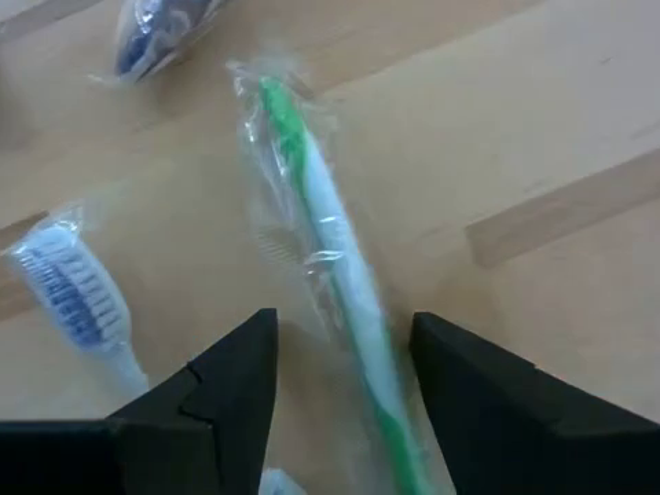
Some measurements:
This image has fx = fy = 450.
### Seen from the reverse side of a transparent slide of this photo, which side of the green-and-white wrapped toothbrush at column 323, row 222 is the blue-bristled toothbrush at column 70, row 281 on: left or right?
right

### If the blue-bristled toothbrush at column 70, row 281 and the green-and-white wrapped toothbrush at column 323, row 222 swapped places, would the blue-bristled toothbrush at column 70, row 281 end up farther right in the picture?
yes

